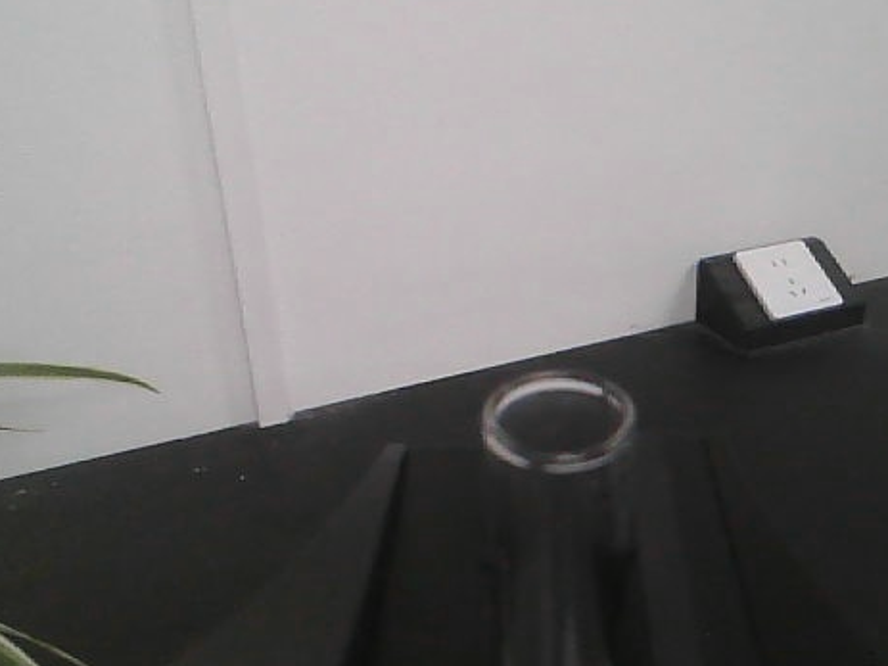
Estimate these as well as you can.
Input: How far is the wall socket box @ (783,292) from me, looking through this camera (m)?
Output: Roughly 0.951 meters
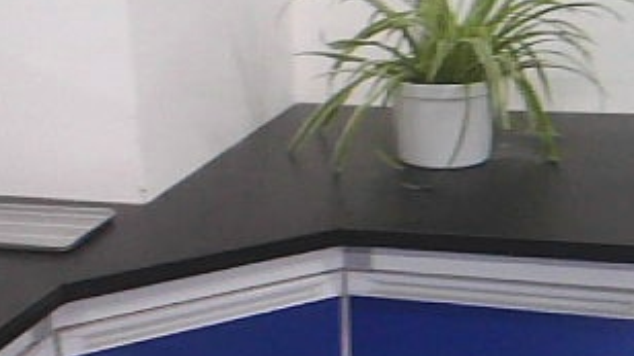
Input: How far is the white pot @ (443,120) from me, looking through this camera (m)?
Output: Roughly 1.490 meters
